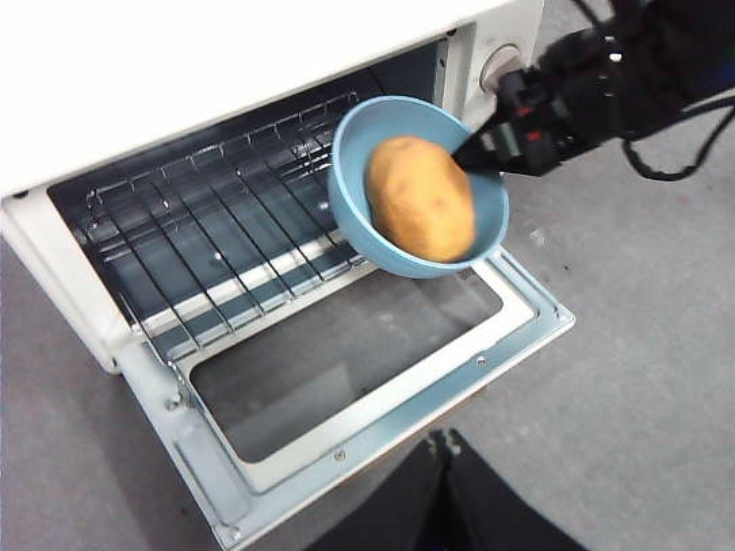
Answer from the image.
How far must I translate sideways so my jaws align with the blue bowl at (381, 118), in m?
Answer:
0.043 metres left
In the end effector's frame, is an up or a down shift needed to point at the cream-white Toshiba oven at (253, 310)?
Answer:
down
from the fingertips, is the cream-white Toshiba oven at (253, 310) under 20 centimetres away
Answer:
no
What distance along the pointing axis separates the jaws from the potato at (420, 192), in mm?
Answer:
309 millimetres
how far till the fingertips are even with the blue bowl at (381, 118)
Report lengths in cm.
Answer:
33.5 centimetres
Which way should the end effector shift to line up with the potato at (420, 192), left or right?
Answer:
left
